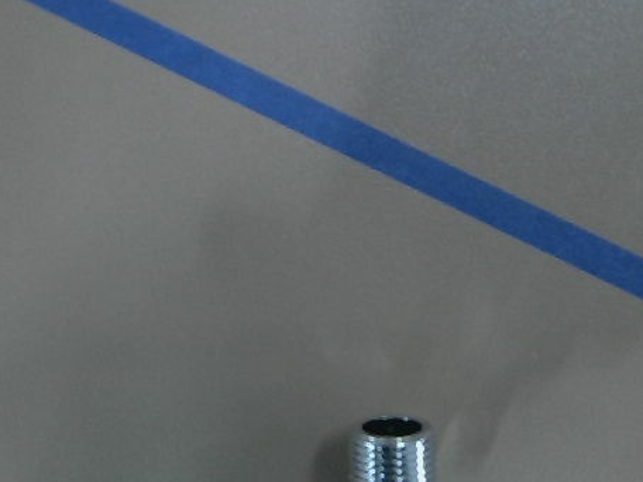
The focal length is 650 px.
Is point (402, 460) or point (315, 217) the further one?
point (315, 217)

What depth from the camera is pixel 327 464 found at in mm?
189

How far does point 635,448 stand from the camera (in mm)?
181

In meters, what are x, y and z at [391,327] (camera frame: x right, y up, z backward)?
(0.019, -0.024, -0.181)

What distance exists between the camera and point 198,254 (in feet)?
0.598

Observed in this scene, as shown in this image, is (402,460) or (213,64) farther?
(213,64)

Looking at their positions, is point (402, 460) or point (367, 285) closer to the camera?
point (402, 460)

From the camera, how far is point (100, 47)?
0.176 m

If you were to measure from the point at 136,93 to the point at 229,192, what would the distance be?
37mm

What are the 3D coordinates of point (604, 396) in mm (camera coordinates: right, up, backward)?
(78, -43, -180)

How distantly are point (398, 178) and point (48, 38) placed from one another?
102 mm

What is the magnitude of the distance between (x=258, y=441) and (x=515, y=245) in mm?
91

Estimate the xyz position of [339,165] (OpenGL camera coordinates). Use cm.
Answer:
(0.5, 2.0, -17.6)

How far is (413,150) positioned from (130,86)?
79 millimetres

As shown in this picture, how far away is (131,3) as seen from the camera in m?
0.173

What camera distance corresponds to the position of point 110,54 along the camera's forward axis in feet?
0.577

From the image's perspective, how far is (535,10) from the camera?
0.165 m

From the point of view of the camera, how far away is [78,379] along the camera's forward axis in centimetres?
19.1

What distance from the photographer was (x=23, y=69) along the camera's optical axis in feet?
0.585

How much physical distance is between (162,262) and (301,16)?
0.077m
